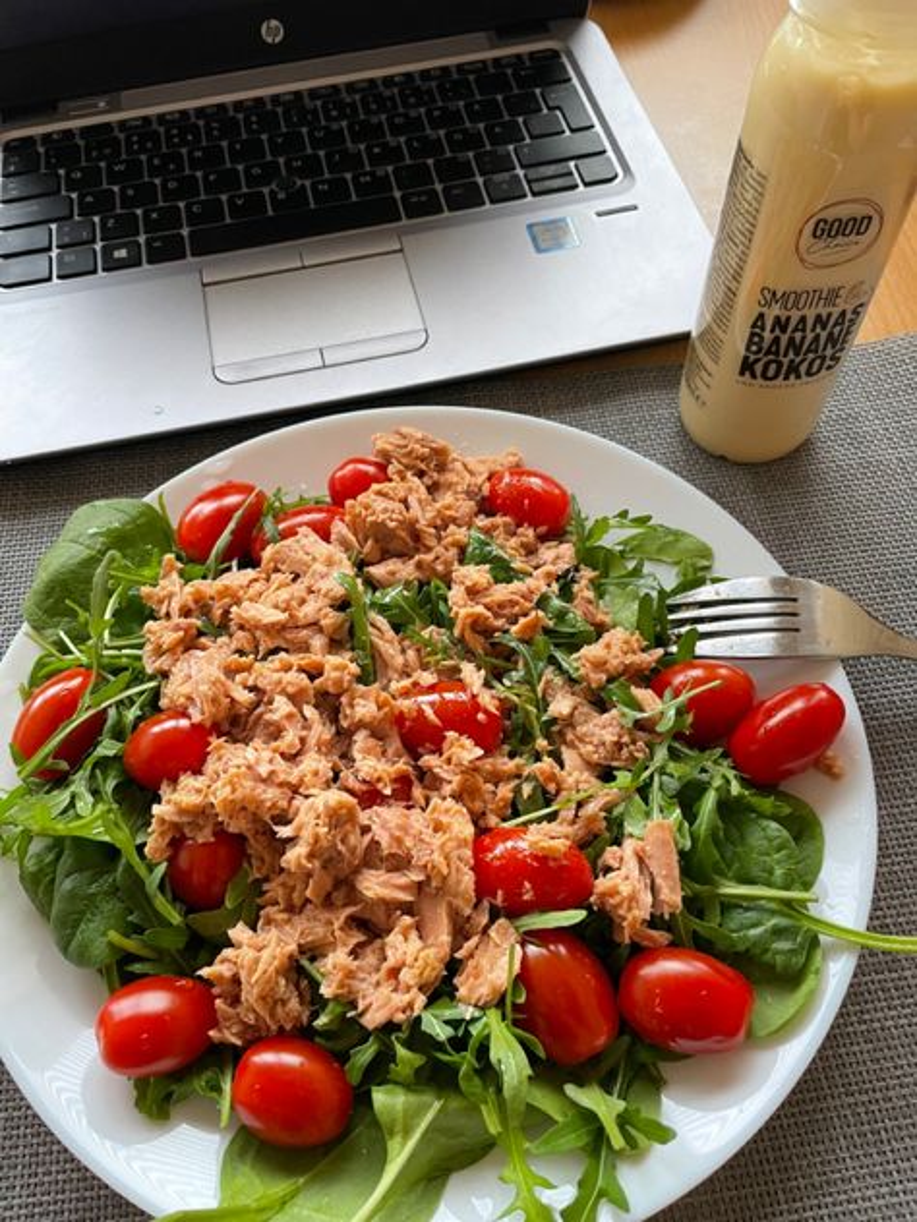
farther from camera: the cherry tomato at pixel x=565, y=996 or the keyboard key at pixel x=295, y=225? keyboard key
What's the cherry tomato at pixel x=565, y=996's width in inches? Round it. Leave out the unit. 1
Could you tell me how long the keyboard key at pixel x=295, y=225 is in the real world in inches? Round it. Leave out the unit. 3
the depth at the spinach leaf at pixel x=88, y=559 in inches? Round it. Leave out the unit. 21
